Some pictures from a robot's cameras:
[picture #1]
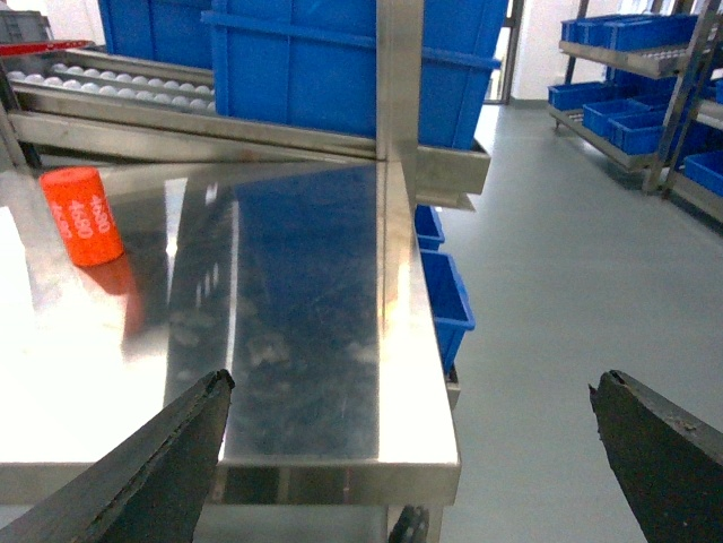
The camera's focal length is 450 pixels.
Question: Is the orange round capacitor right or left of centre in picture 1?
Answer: left

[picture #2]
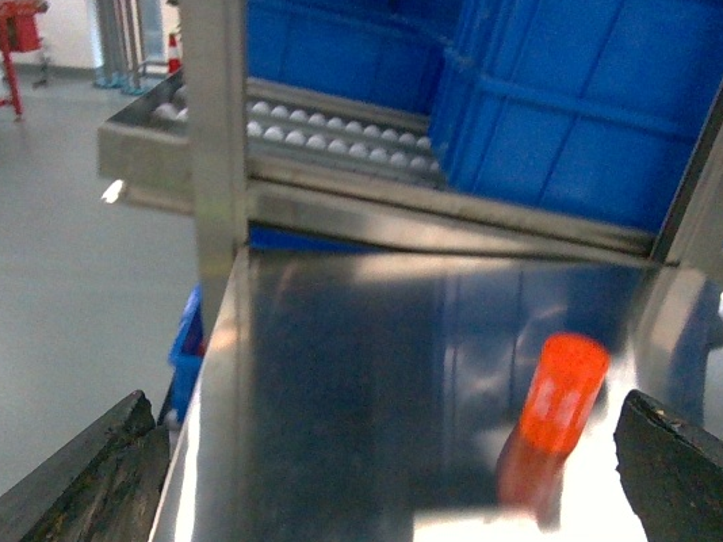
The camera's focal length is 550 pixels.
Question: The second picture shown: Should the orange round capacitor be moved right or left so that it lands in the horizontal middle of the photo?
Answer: left

